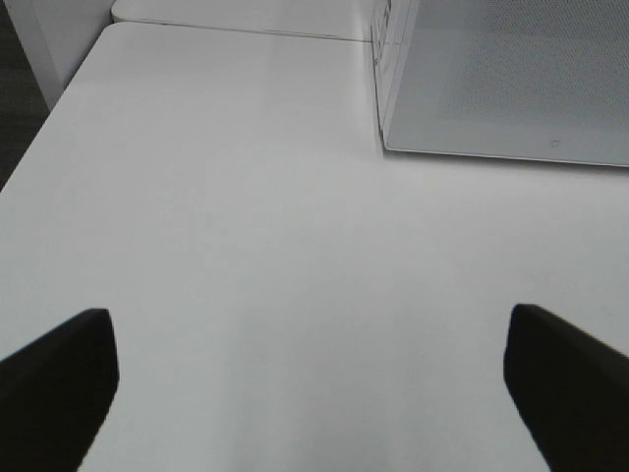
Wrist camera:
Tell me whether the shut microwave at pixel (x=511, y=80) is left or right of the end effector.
From what I can see, right.
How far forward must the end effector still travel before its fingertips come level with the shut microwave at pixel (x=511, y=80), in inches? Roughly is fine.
Estimated 14 inches.
